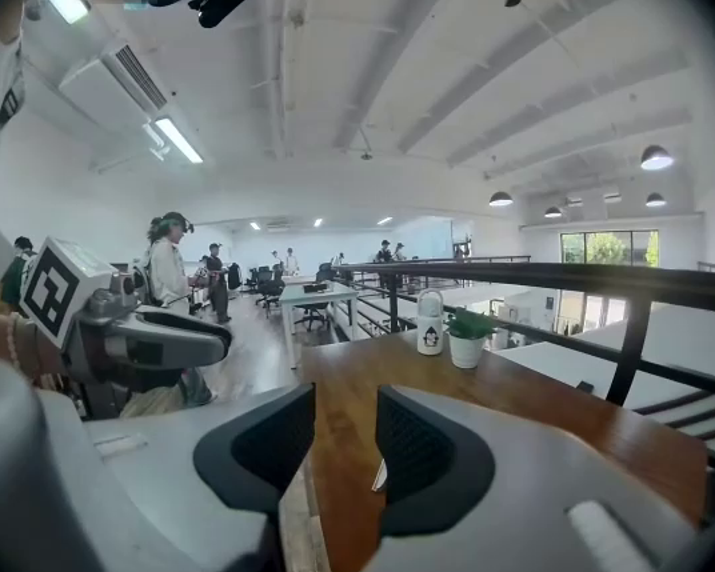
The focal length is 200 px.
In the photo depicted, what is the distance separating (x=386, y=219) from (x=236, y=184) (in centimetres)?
330.7

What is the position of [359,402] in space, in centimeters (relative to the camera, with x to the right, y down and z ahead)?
(0.7, 26.6, 42.5)

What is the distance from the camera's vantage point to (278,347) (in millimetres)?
2495

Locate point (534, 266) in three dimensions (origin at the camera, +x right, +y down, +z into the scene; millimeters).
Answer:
(560, -64, 530)

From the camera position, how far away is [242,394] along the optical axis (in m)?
1.494

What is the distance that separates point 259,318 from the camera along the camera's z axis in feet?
12.886

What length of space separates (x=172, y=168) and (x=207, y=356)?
15.910ft

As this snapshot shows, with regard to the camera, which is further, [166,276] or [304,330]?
[304,330]

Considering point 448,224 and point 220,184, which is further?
point 448,224

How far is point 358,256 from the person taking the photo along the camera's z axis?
4.752 metres

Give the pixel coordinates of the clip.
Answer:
[379, 474]

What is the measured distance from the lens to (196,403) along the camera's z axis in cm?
126.0

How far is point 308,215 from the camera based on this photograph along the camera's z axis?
12.297 feet

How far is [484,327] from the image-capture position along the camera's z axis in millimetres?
485

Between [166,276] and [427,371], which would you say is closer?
[427,371]

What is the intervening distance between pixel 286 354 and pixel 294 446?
2488mm

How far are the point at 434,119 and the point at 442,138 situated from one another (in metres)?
0.572

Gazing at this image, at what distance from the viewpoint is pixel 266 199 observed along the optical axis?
3.490 m
